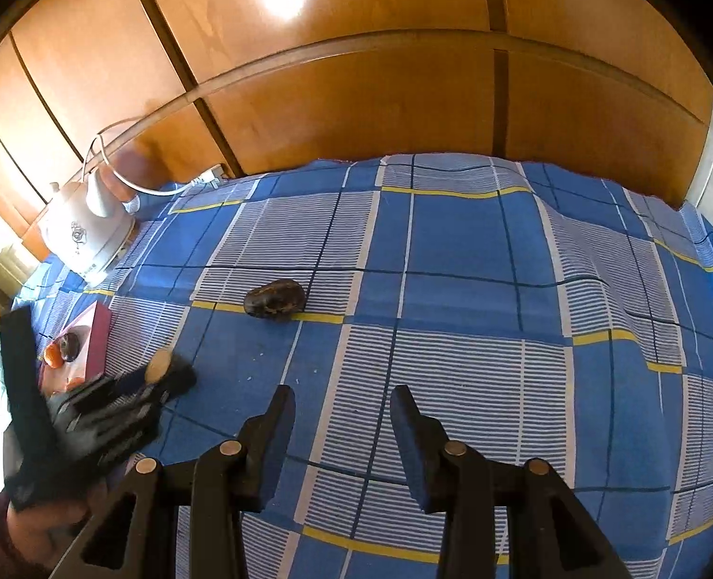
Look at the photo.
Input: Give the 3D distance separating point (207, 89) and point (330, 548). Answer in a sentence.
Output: Point (330, 548) lies at a distance from point (207, 89) of about 507 millimetres.
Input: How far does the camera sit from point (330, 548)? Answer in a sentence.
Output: Point (330, 548) lies at roughly 125 millimetres from the camera.
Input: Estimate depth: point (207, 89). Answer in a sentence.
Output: The camera sees point (207, 89) at a depth of 292 millimetres.
